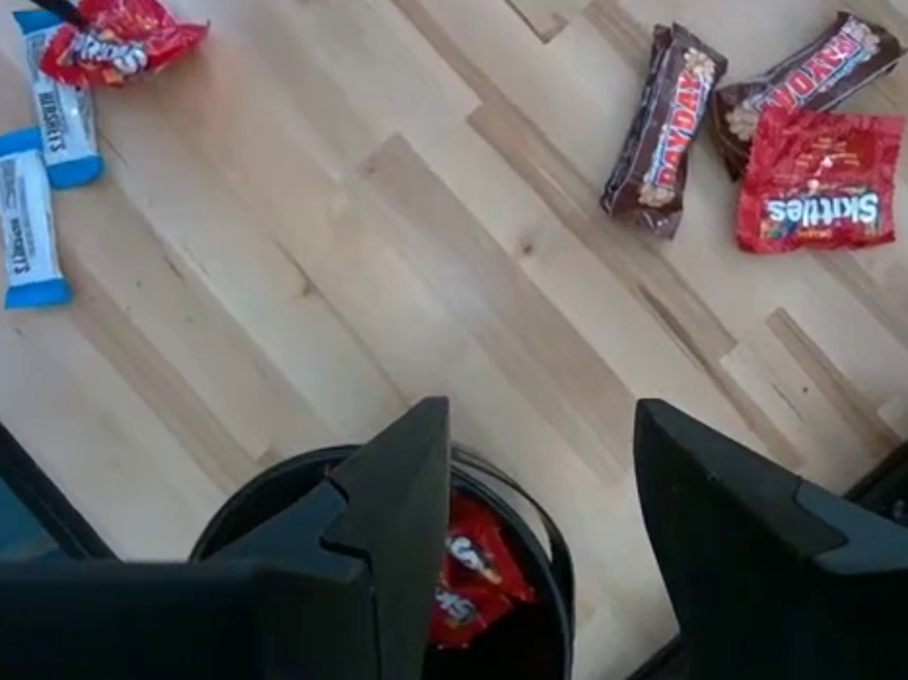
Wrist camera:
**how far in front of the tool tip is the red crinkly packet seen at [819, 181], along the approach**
Around 22.2 cm forward.

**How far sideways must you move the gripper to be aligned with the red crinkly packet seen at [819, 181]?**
Around 14.8 cm to the right.

